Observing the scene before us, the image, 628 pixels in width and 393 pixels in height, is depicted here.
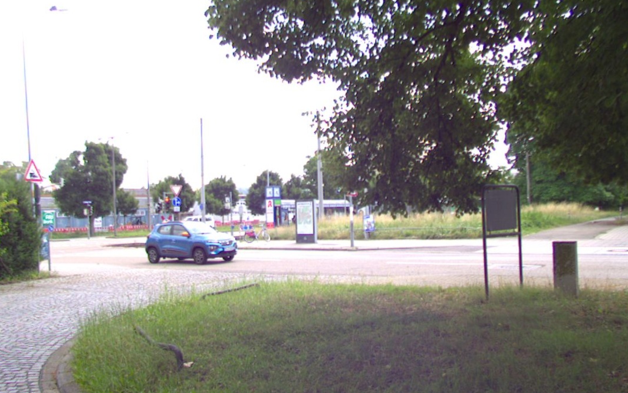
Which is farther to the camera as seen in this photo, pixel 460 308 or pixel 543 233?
pixel 543 233

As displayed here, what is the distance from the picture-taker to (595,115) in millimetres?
8732

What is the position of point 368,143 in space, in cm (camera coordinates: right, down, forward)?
(80, -76, 888)

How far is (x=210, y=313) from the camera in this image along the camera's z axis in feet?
32.4

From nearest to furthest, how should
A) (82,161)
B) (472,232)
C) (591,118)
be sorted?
(591,118), (472,232), (82,161)

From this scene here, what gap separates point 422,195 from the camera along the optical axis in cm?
847

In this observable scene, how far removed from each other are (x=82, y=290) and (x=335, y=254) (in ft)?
49.1

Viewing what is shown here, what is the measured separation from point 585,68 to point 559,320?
342 centimetres

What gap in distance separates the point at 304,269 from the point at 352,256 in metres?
8.28

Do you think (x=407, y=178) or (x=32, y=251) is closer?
(x=407, y=178)

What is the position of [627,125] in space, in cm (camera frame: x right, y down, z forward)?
(417, -92, 831)

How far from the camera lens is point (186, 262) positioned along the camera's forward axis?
65.6 feet

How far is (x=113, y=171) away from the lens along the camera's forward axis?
72.6 metres

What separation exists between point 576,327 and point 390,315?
97.6 inches

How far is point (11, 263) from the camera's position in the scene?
16.6 meters

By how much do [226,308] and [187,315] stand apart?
1.05m

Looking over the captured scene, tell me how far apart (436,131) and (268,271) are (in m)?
11.0

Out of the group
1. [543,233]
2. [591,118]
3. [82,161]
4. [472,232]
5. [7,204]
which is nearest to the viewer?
[591,118]

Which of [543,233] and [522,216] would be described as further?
[543,233]

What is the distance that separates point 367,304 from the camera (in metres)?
9.86

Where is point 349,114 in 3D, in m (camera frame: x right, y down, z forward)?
(0.51, -1.18, 8.79)

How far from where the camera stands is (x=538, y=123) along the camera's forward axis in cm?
837

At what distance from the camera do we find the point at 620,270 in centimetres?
1541
